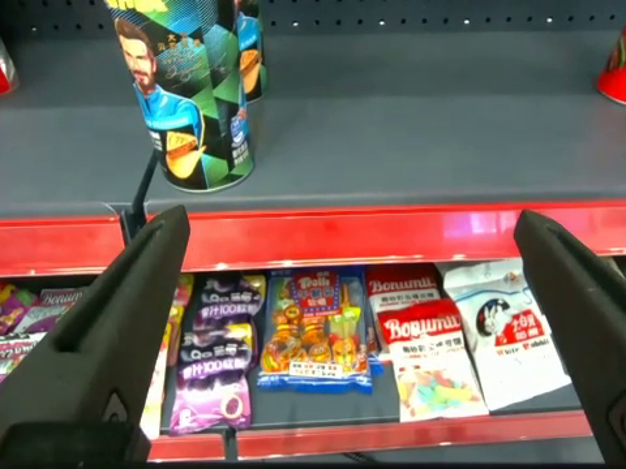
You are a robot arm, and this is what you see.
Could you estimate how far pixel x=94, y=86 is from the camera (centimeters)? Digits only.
40

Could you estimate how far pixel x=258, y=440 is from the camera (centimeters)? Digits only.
58

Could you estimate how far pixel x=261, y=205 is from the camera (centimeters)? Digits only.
29

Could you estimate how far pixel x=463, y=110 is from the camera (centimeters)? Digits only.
37

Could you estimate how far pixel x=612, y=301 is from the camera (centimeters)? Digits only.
9

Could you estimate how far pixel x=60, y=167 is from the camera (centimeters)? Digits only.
32

